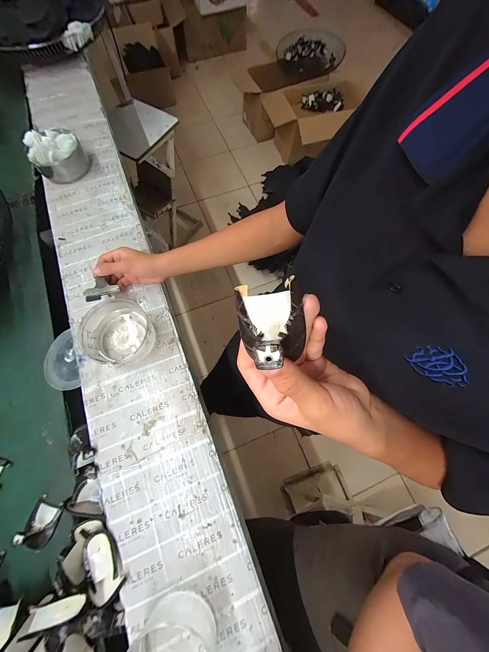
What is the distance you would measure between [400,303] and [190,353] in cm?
118.7

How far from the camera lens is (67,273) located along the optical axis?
1.626ft

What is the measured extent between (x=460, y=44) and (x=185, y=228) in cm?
152.4

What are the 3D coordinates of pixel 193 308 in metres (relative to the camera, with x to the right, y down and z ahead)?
(-0.316, -0.108, 1.381)

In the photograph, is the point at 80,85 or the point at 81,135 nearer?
the point at 81,135

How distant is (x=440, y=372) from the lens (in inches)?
7.77

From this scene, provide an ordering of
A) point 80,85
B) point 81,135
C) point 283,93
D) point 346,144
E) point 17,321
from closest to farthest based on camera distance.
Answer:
1. point 346,144
2. point 17,321
3. point 81,135
4. point 80,85
5. point 283,93

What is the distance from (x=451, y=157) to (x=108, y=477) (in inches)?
22.09

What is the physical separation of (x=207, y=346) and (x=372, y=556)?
105.1cm

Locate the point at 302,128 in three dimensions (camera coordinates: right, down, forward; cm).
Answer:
(40.0, -135.6, 153.6)

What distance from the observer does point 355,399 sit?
18.4 centimetres

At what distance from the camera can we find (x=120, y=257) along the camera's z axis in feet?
1.46

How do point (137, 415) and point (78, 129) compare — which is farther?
point (78, 129)

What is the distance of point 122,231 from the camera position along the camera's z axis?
529 millimetres

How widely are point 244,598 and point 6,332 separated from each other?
25.98 inches

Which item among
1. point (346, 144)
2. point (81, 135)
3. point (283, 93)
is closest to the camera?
point (346, 144)

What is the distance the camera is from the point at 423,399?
0.22 meters

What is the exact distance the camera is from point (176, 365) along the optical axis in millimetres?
435

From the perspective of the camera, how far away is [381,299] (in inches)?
8.58

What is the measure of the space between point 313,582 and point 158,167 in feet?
5.08

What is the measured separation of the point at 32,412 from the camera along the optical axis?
424 mm

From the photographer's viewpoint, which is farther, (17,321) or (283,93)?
(283,93)

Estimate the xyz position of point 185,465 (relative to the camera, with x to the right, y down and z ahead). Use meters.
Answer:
(-0.101, 0.237, 0.382)
